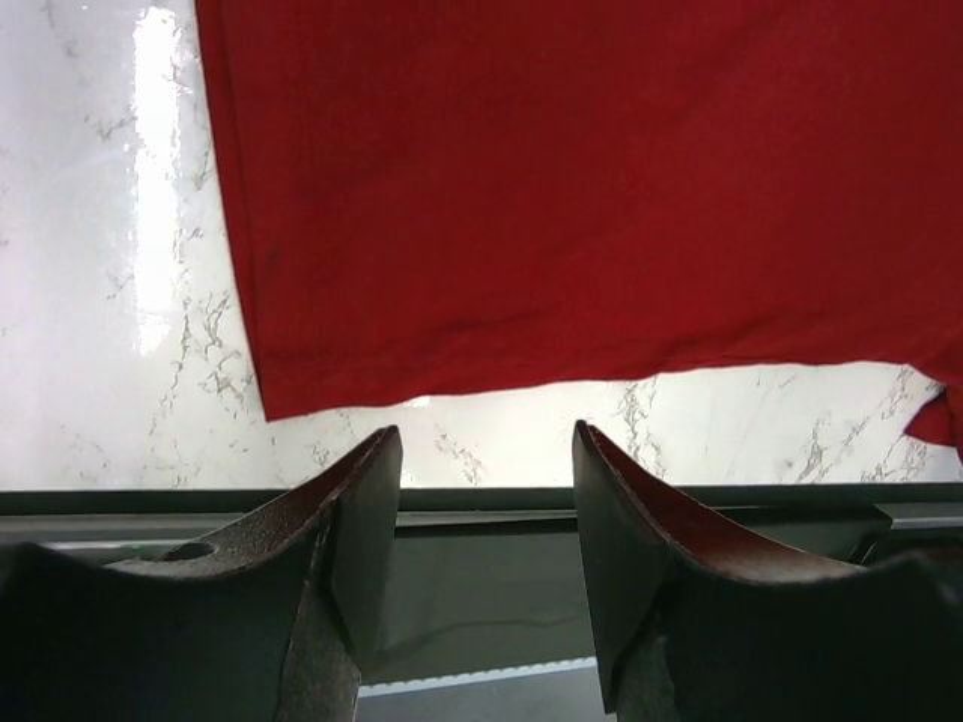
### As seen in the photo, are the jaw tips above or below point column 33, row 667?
above

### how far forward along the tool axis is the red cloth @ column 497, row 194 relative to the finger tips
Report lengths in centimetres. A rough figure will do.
13 centimetres

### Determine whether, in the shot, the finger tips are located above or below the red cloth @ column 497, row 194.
below

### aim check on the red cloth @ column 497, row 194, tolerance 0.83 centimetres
nope

